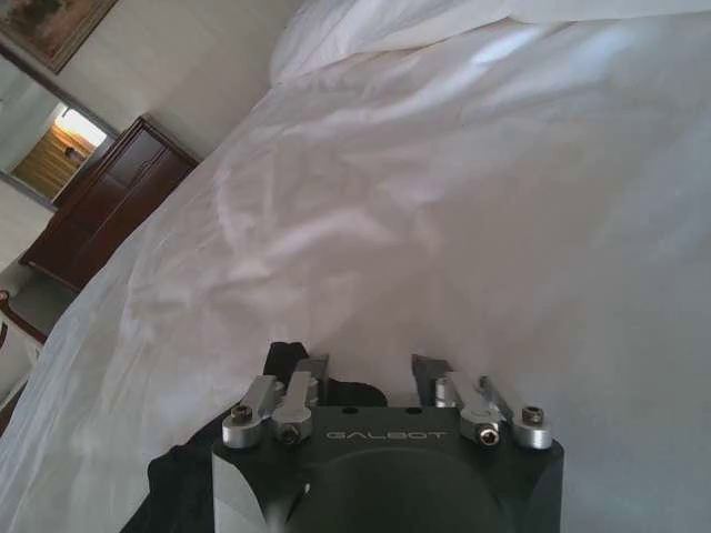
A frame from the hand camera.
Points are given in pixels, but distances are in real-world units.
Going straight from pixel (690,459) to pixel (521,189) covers 6.3 inches.
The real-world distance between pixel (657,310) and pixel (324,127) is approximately 19.2 inches.
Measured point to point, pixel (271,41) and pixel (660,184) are 130.4 inches apart.
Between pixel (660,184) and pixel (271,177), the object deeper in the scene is pixel (271,177).
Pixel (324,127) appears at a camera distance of 22.7 inches.
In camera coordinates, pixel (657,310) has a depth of 6.2 inches.
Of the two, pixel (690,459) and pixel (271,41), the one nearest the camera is pixel (690,459).
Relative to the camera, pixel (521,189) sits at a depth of 10.0 inches.
